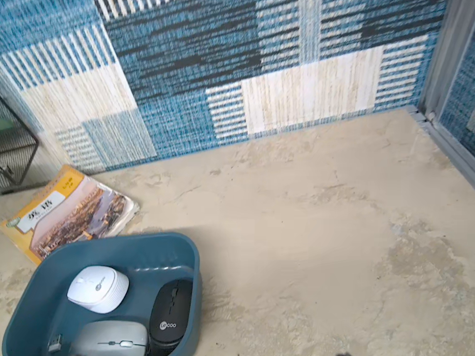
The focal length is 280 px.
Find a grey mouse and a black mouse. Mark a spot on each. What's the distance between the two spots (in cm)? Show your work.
Grey mouse: at (113, 342), depth: about 35.0 cm
Black mouse: at (174, 298), depth: about 37.0 cm
Difference across the image: about 8.7 cm
Depth difference = 37.0 - 35.0 = 2.0 cm
Straight-line distance = sqrt(difference across the image^2 + depth difference^2) = sqrt(8.7^2 + 2.0^2) = 8.9 cm
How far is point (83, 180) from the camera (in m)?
0.611
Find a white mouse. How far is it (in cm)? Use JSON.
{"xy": [99, 286], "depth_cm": 40.3}
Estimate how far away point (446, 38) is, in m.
0.466
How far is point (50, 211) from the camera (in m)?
0.581
